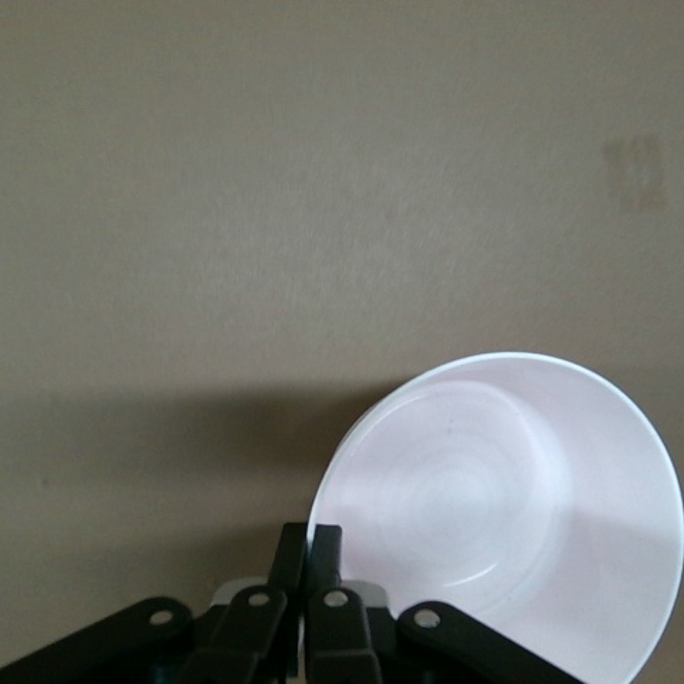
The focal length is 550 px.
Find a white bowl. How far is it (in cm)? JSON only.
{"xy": [506, 488], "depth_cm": 20.1}
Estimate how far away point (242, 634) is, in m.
0.10
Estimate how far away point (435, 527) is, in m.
0.20
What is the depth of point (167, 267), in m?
0.20
